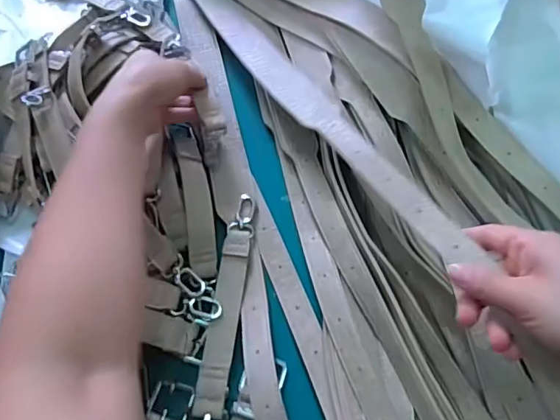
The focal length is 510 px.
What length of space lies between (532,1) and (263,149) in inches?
11.03

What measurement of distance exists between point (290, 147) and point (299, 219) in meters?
0.08

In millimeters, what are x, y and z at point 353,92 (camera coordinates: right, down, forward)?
(73, -118, 494)

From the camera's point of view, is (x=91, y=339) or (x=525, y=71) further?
(x=525, y=71)

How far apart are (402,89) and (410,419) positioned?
27.6 cm

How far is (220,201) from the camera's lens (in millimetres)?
501

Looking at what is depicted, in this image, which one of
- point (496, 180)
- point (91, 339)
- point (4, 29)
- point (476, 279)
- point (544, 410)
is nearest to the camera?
point (91, 339)

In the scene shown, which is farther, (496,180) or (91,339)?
(496,180)

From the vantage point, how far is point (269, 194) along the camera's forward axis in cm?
50.7

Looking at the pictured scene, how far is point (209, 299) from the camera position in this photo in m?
0.46

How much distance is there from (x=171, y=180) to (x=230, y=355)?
16.5 cm

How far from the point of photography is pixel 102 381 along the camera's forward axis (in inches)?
11.57

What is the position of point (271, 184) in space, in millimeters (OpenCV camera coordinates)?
(-8, -28, 511)

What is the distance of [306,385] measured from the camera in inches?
17.25

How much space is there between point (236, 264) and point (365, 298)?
0.12 metres

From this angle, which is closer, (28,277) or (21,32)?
(28,277)

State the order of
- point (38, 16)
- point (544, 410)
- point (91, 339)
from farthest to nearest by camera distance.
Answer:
point (38, 16), point (544, 410), point (91, 339)

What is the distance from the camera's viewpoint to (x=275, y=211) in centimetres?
49.8

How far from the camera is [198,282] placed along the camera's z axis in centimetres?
46.1

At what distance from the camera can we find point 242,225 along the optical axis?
484 mm

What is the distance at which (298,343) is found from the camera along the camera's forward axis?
1.466 feet

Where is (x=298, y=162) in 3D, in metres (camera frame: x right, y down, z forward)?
(0.019, -0.049, 0.504)

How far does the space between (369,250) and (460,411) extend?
0.447 feet
